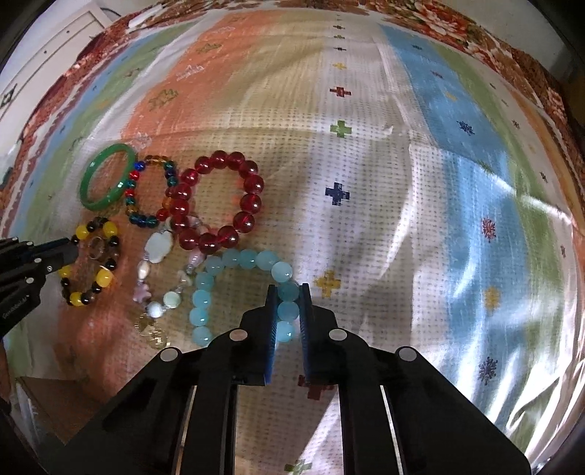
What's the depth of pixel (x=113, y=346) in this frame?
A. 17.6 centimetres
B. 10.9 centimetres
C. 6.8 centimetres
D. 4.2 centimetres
B. 10.9 centimetres

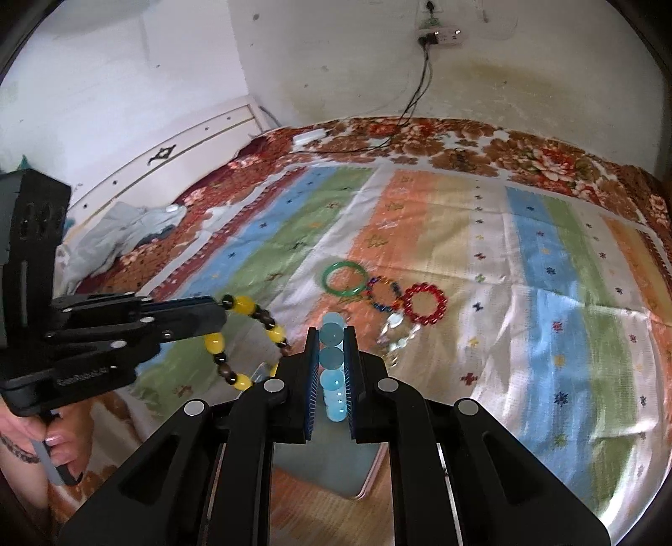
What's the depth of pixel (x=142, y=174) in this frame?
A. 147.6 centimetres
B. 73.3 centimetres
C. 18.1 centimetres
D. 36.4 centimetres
B. 73.3 centimetres

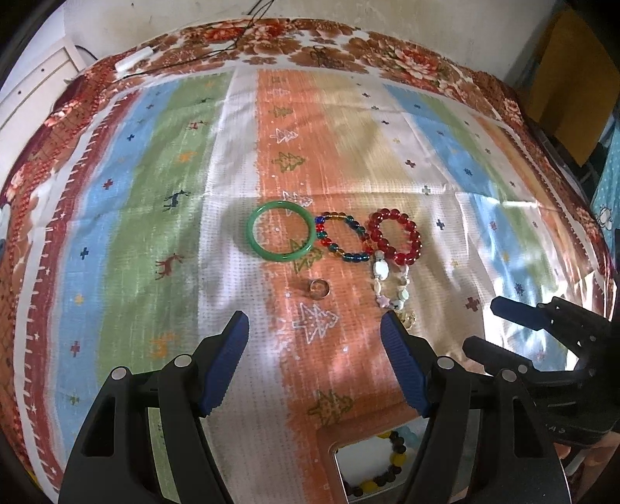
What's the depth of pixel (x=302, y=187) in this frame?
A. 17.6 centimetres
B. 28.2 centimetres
B. 28.2 centimetres

